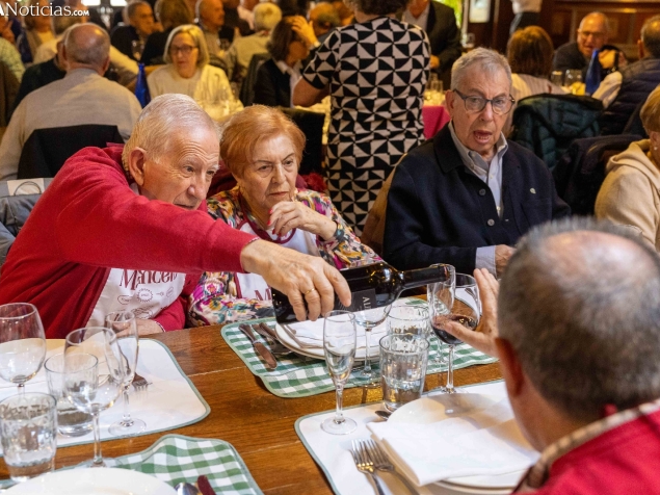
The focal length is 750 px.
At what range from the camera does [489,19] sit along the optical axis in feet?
32.8

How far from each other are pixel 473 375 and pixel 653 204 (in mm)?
1484

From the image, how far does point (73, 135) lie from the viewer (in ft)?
11.1

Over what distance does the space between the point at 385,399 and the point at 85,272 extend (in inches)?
34.1

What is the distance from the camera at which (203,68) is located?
529cm

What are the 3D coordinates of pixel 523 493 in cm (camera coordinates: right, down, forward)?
(21, 27, 83)

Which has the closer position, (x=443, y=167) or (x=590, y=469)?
(x=590, y=469)

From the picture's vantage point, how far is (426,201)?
8.38 feet

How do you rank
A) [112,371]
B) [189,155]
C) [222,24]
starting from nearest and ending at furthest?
[112,371] < [189,155] < [222,24]

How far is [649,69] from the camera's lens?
4705 mm

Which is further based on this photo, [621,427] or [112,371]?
[112,371]

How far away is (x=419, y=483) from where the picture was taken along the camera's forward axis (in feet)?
3.85

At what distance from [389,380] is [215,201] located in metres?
1.07

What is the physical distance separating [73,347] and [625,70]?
4.45m

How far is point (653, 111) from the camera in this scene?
280cm

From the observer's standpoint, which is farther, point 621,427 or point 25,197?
point 25,197

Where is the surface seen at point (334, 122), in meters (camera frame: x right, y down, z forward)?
(0.02, -0.65, 3.87)

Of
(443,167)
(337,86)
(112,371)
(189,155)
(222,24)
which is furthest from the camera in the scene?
(222,24)

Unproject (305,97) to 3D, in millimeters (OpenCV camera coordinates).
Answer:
(-127, -762, 3799)

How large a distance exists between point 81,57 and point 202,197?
226 cm

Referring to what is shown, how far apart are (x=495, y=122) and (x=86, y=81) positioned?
2268mm

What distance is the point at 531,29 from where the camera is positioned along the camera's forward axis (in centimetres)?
480

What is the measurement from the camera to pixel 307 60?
4705 millimetres
